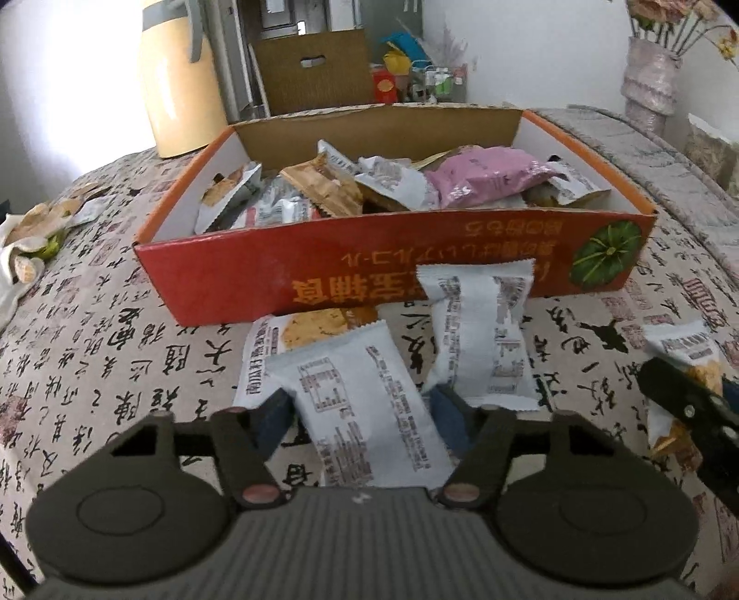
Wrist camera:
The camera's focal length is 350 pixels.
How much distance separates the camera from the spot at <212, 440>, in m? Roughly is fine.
0.08 meters from the camera.
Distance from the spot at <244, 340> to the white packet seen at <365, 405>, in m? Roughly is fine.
About 0.10 meters, straight-line.
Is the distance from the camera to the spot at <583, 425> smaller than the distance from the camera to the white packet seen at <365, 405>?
Yes.
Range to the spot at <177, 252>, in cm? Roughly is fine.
Roughly 16 centimeters.
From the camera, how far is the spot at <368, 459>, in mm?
Approximately 136 millimeters.
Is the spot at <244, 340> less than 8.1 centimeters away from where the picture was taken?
No.
